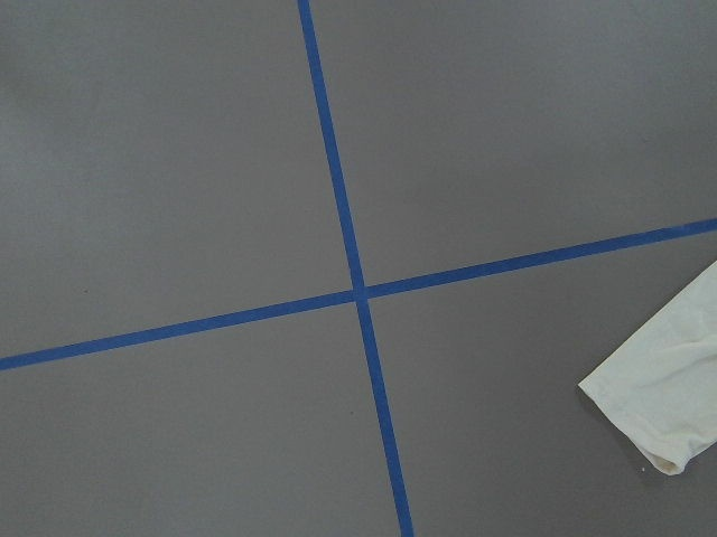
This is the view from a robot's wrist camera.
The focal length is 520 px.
1. How far off is the surface at <128, 243> from whoever took this picture? Use mm. No need to be exact. Reply in plain English.
439 mm, roughly.
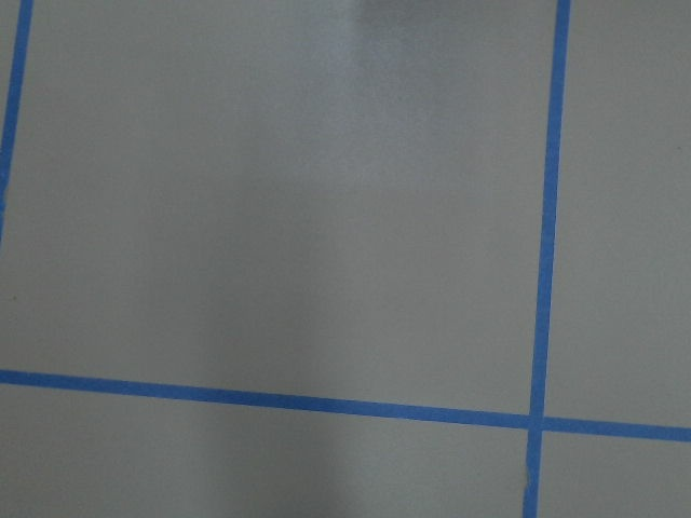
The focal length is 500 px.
2. How far off is the surface at <448, 454> from whoever took this picture? Use mm. No need to be exact. Reply in plain English.
351 mm, roughly.
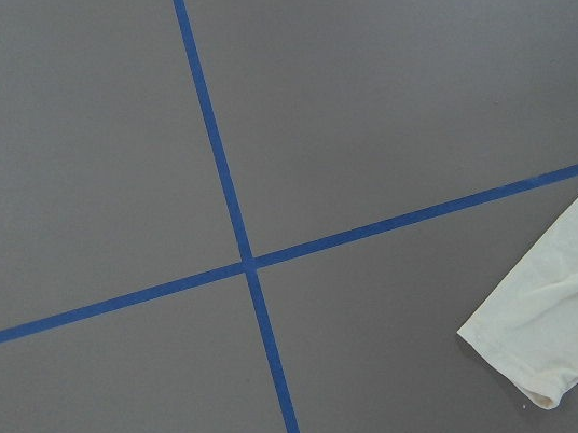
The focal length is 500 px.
3. How far off is the surface at <225, 122> from whoever took this picture? Use mm. No need to be exact. Reply in plain English.
459 mm, roughly.
